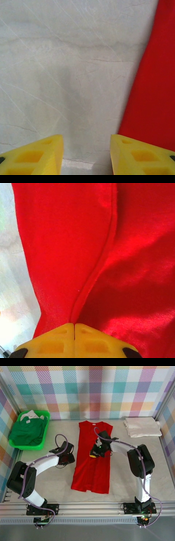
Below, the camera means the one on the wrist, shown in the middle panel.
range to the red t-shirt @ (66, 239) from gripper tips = 2.8 inches.
